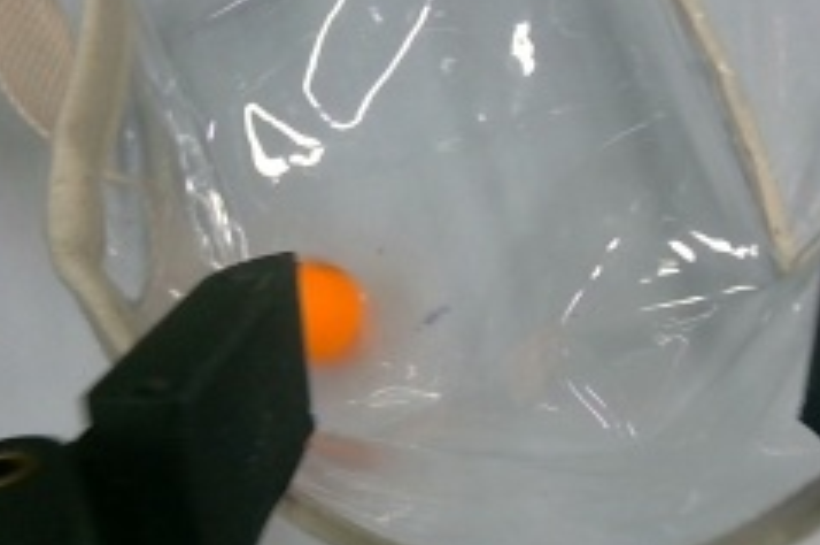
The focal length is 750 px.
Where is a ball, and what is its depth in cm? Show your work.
Pixel: (332, 312)
Opposite edges: (334, 267), (334, 363)
Size in the image = 363 - 267 = 96 px
True size ≈ 3.8 cm
Distance = focal length × true size / size in the image = 750 × 3.8 / 96 = 29.7 cm
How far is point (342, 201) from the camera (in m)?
0.324
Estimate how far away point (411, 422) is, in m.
0.306
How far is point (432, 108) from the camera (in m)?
0.331
